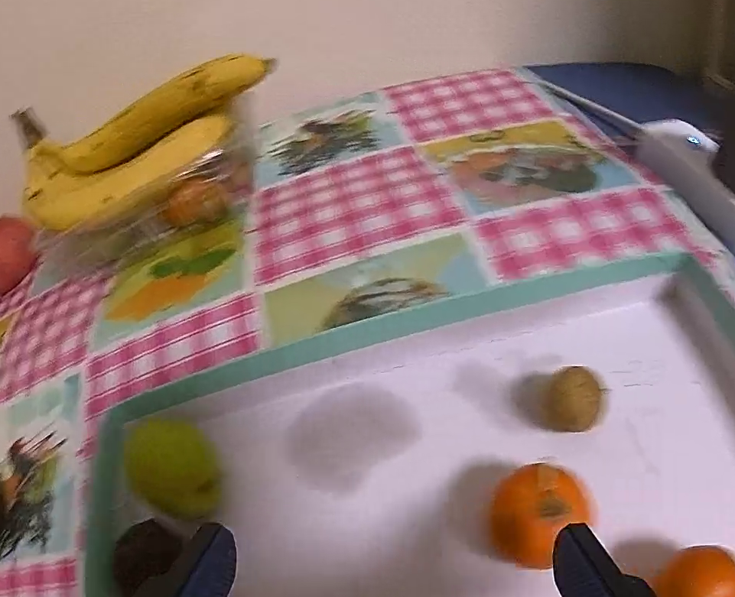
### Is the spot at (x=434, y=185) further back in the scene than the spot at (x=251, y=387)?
Yes

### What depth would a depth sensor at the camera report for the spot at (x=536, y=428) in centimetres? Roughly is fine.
About 17 centimeters

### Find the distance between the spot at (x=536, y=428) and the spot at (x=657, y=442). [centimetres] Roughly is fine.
About 5 centimeters

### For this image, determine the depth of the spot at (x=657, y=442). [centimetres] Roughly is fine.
About 16 centimeters

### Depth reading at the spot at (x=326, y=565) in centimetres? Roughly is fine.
About 15 centimeters

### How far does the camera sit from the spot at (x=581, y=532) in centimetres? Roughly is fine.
About 9 centimeters

